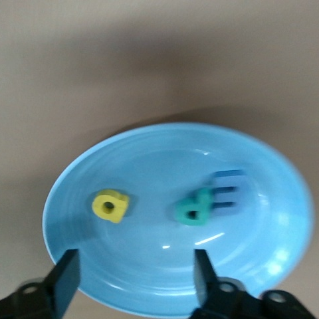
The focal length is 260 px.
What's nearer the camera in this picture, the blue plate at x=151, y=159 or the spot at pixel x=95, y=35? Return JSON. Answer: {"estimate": "spot at pixel x=95, y=35"}
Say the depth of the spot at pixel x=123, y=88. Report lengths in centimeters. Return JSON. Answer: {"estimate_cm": 16.2}
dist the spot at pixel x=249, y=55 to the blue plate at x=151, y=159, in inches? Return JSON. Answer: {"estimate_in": 3.5}
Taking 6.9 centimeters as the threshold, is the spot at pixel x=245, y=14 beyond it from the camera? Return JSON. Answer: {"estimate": true}
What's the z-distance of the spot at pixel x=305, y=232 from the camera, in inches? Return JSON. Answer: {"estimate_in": 7.5}
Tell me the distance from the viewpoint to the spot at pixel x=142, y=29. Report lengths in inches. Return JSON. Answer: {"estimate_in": 5.8}
